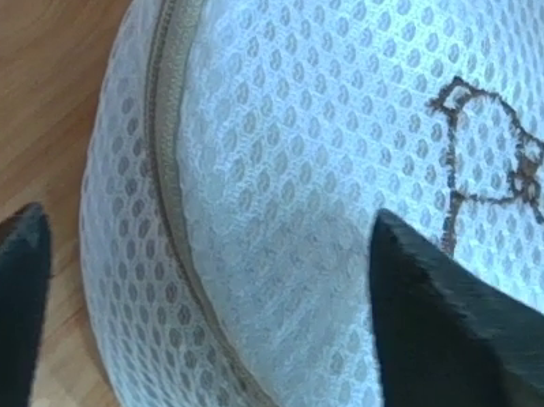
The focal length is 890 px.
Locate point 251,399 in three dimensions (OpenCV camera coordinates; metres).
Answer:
(-0.004, 0.035, 0.162)

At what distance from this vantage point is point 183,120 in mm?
147

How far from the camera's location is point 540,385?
8.3 cm

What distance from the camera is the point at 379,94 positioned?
163 millimetres

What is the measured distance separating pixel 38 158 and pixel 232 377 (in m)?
0.070

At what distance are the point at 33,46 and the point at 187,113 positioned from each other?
0.200 feet

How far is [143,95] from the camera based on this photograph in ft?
0.497

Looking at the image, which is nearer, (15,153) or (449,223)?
(449,223)

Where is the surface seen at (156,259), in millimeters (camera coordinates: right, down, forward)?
(-21, 10, 157)

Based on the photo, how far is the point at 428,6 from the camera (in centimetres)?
16.8

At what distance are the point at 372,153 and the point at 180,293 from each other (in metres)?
0.043

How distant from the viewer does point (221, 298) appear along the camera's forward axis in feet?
0.498

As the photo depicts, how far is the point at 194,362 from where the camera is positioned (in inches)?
6.44

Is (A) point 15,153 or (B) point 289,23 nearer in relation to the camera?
(B) point 289,23

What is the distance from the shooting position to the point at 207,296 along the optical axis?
5.95 inches

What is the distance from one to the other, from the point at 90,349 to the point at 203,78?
89mm

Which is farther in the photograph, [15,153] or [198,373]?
[15,153]

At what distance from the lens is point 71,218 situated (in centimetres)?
20.2

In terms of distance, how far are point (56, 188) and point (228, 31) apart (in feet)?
0.228

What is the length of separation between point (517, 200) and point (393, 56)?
0.039m

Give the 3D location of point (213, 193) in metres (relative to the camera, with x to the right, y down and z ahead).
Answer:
(-0.010, -0.002, 0.150)
